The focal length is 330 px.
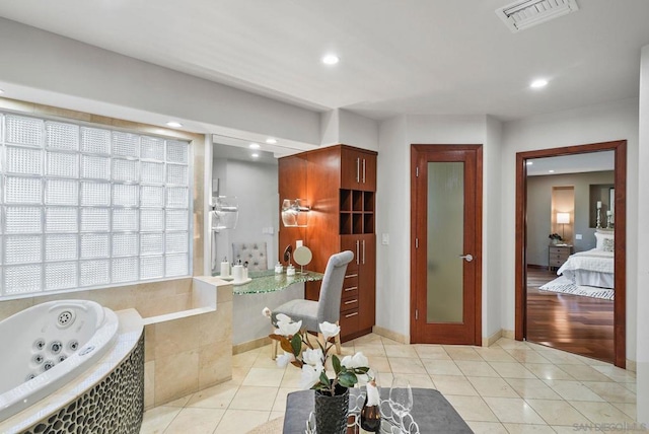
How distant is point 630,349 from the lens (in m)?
2.98

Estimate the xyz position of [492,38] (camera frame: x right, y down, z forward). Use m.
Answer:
(1.06, -1.13, 2.09)

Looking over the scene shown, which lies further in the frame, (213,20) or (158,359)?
(158,359)

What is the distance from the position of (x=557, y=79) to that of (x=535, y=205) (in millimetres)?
6879

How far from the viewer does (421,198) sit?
3.63 metres

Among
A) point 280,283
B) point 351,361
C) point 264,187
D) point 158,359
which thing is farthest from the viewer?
point 264,187

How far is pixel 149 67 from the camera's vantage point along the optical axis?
2.46m

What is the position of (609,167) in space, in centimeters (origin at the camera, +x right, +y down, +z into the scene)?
(612, -105, 710)

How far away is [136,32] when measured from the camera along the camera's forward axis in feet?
6.72

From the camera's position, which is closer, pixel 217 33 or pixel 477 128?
pixel 217 33

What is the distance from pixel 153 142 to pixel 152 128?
13 cm

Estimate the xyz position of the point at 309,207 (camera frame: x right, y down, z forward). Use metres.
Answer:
(-0.17, -0.11, 3.87)

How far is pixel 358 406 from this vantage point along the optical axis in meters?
1.51

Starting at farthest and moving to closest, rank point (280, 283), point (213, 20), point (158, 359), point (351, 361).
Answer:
1. point (280, 283)
2. point (158, 359)
3. point (213, 20)
4. point (351, 361)

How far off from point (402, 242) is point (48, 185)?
10.4 feet

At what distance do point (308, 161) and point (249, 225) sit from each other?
1.01 m

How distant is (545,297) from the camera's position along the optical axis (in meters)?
5.66

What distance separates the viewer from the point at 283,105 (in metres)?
3.32

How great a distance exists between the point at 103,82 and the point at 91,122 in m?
0.48

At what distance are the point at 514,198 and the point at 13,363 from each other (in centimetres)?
452

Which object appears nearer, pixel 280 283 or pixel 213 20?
pixel 213 20

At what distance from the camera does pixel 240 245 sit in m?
3.57

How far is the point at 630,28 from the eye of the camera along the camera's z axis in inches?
77.2
